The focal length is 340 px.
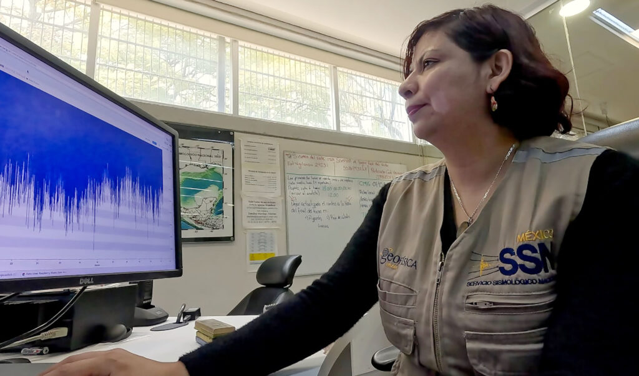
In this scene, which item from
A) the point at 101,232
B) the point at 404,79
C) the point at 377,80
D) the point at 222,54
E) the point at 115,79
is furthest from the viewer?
the point at 377,80

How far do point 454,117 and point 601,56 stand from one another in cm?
274

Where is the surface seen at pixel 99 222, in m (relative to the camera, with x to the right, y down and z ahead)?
(-0.39, 0.06, 0.61)

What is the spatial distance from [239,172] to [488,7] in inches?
80.4

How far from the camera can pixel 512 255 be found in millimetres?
520

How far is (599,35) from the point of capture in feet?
8.23

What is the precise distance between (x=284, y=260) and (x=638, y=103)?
2759mm

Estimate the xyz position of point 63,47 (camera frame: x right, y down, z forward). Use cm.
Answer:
(-163, -89, 218)

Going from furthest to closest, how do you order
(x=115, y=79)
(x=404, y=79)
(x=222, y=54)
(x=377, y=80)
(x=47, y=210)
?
(x=377, y=80) → (x=222, y=54) → (x=115, y=79) → (x=404, y=79) → (x=47, y=210)

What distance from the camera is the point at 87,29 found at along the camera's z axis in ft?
7.37

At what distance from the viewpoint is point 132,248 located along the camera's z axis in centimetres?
68

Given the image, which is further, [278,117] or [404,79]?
[278,117]

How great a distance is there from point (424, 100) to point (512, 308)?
1.40 ft

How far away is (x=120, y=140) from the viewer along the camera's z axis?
0.67 metres

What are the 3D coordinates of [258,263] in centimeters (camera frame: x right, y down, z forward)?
(-45, 55, 251)

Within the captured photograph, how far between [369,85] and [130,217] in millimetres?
3147

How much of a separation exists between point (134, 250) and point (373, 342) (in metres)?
0.57

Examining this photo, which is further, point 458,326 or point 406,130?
point 406,130

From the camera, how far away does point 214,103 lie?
2631 mm

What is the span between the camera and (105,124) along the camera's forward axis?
0.64 meters

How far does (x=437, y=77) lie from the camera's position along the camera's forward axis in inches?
27.9

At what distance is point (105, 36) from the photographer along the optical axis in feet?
7.57

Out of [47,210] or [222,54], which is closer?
[47,210]
